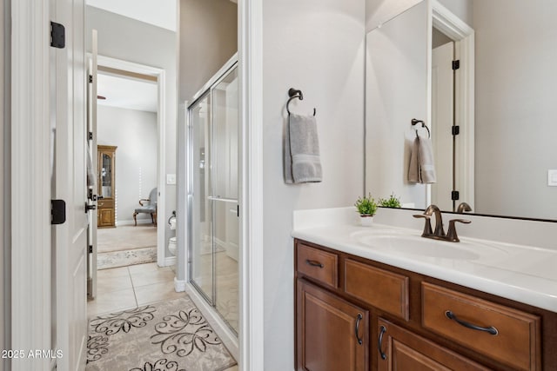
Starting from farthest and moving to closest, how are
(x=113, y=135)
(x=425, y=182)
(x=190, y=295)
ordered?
1. (x=113, y=135)
2. (x=190, y=295)
3. (x=425, y=182)

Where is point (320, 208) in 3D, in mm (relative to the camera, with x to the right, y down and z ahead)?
(242, 135, 1560)

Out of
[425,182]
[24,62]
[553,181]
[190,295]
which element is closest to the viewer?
[24,62]

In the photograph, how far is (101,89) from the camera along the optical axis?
555cm

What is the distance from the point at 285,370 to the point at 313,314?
0.39 metres

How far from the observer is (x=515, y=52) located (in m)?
1.12

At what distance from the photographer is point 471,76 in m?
1.27

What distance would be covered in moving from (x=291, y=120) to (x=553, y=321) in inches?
44.7

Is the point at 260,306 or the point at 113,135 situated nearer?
the point at 260,306

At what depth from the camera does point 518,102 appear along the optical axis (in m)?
1.11

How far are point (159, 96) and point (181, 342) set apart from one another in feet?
9.41

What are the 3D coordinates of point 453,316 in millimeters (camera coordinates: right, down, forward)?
(505, 379, 784)

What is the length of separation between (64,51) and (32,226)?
63 cm

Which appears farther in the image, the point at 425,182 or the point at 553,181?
the point at 425,182

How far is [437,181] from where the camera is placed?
1.41 metres

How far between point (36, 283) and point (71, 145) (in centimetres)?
52

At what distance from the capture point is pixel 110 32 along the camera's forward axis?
323 cm

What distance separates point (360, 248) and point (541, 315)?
523 millimetres

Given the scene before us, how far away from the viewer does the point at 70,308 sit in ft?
3.47

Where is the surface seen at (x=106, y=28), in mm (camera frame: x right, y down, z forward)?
(-2026, -1856, 3207)

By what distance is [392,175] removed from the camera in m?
1.63

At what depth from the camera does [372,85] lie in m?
1.72

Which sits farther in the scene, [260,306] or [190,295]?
[190,295]
